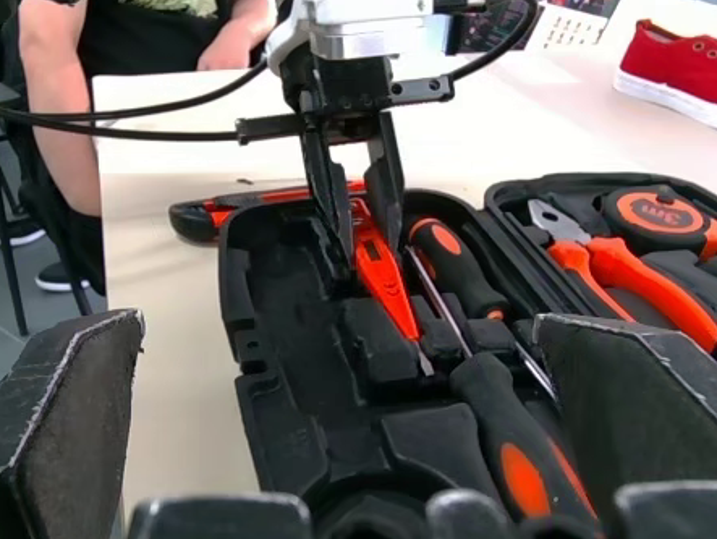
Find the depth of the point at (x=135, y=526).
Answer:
It's about 47 millimetres away.
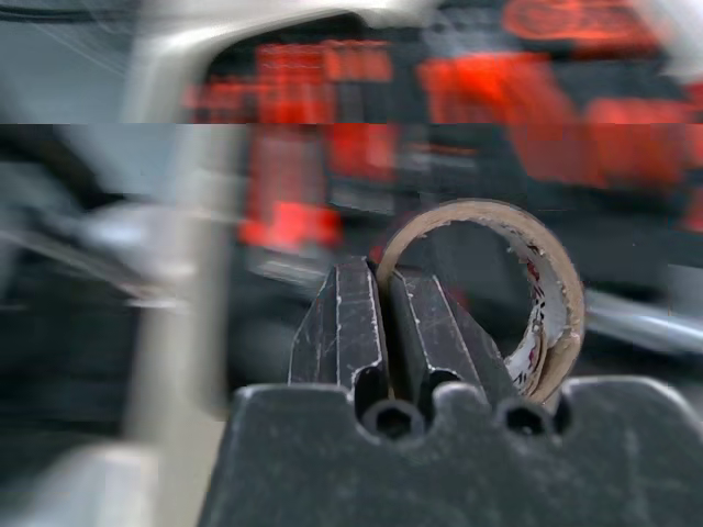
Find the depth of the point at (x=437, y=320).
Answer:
It's about 69 millimetres away.
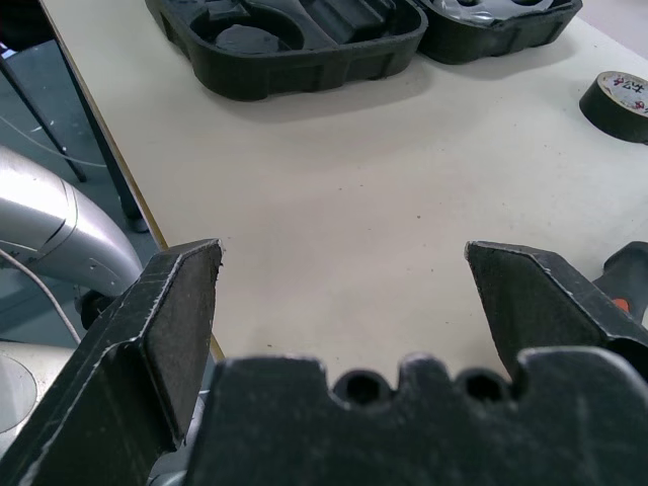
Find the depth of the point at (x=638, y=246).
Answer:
It's about 163 millimetres away.
